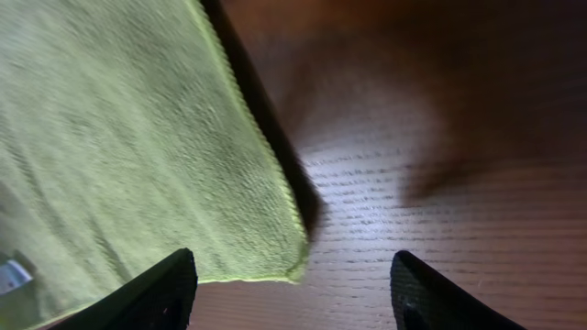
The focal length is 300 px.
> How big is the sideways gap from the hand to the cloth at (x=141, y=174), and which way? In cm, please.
Left by 7.3 cm.
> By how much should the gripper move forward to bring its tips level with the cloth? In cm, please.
5.6 cm.
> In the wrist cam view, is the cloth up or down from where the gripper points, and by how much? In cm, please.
Up by 0.7 cm.
